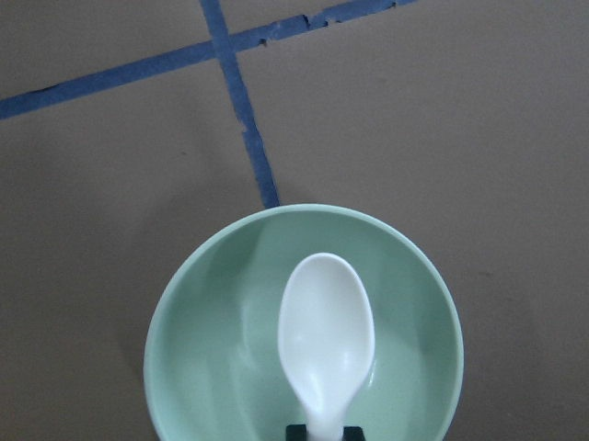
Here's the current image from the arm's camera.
- Need depth of the spot at pixel 394,378 from the camera. (in cm)
= 21.6
- How far does the spot at pixel 214,38 sit from the spot at pixel 394,378 in cm?
= 20.1
- Find the real distance, not the image one, between the spot at pixel 394,408 and the spot at pixel 170,56. (in cm)
= 21.4
